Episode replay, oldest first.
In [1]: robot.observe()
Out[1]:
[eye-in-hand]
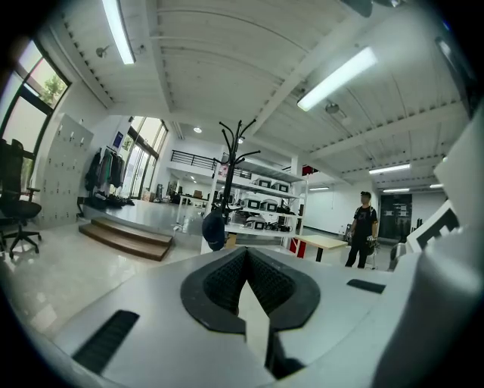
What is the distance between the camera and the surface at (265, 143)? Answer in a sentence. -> I'd estimate 8.7 feet.
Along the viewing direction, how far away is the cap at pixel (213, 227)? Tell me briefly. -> Somewhere near 2.0 feet.
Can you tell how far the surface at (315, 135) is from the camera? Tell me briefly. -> Depth: 7.2 feet.
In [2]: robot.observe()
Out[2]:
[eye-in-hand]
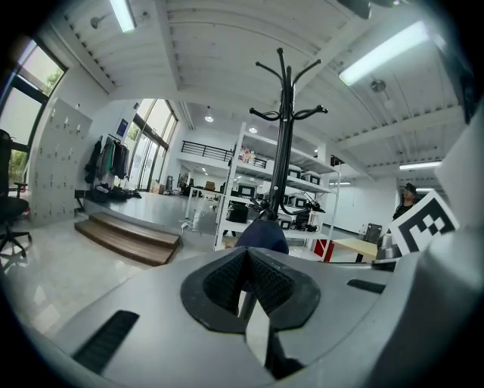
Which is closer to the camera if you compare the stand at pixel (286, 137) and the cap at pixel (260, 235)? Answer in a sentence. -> That's the cap.
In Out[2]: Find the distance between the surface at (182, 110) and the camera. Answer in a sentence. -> That's 14.4 feet.
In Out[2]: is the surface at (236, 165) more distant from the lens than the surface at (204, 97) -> no
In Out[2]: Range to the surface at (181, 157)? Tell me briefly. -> Maybe 17.9 feet.
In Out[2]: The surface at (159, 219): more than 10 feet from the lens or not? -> no
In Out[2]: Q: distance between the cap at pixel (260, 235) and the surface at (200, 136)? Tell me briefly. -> Around 22.7 feet.
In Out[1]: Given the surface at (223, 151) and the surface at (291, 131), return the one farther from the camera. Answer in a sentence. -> The surface at (291, 131) is the more distant one.
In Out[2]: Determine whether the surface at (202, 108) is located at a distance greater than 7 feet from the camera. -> yes
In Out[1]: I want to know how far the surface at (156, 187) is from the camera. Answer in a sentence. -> Its depth is about 16.7 feet.
